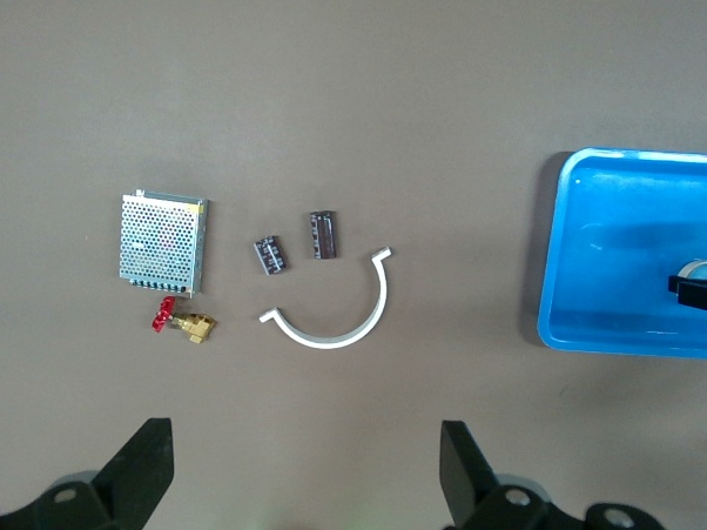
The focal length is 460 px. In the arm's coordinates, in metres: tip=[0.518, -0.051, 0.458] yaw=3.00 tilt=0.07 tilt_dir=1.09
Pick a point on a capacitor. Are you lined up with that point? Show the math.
Capacitor: at (322, 220)
Where the gripper would land: (335, 267)
Gap right in the picture ≈ -0.015 m
Gap up in the picture ≈ 0.064 m
Picture right, in the arm's axes = (cos(yaw), sin(yaw)) = (cos(3.00), sin(3.00)) = (-0.990, 0.141)
Picture up, in the arm's axes = (-sin(yaw), cos(yaw)) = (-0.141, -0.990)
Move = gap right × picture right + gap up × picture up = -0.015 × (-0.990, 0.141) + 0.064 × (-0.141, -0.990) = (0.006, -0.065) m
Goal = tip + move = (0.518, -0.051) + (0.006, -0.065) = (0.524, -0.116) m
Length of the move = √(0.006² + (-0.065)²) = 0.065 m
Lined up (within 0.02 m)? 0.065 ≥ 0.02, so no
